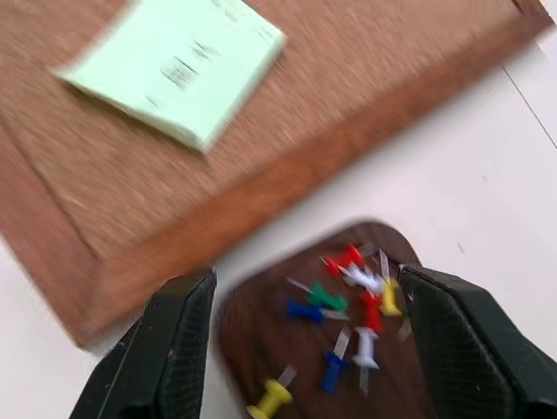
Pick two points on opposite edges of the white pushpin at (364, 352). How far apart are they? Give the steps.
Physical size: about 2.4 cm
Opposite edges: (364, 327), (366, 393)
Size in pixels = sqrt((366 - 364)^2 + (393 - 327)^2) = 66 px
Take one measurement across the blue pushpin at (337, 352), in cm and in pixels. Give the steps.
Physical size: about 2.3 cm
Opposite edges: (331, 393), (341, 330)
Size in pixels = sqrt((341 - 331)^2 + (393 - 330)^2) = 64 px
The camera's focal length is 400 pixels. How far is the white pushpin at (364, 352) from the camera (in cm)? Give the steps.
Distance from the camera = focal length * physical size / size in pixels = 400 * 2.4 / 66 = 14.5 cm
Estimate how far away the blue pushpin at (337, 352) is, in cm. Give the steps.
Distance from the camera = focal length * physical size / size in pixels = 400 * 2.3 / 64 = 14.4 cm
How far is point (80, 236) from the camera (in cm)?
12.4
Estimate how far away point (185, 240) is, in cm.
13.5
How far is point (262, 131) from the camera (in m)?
0.155
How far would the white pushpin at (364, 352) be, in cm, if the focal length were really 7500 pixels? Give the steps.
Distance from the camera = focal length * physical size / size in pixels = 7500 * 2.4 / 66 = 272.7 cm
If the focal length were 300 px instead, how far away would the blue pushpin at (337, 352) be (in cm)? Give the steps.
Distance from the camera = focal length * physical size / size in pixels = 300 * 2.3 / 64 = 10.8 cm
